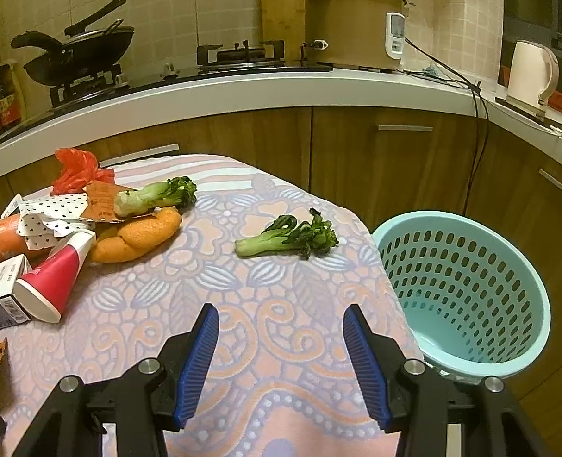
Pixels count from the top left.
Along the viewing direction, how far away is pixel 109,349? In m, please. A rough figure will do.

Pixel 109,349 sits about 0.17 metres away.

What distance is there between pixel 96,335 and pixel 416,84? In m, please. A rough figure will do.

My estimate is 0.62 metres.

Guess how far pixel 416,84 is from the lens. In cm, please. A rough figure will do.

Estimated at 46 centimetres.

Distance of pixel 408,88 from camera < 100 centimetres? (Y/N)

Y.

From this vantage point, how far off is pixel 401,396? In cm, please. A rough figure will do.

It's 6 centimetres away.

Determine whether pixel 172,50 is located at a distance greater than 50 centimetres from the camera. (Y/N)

Y.

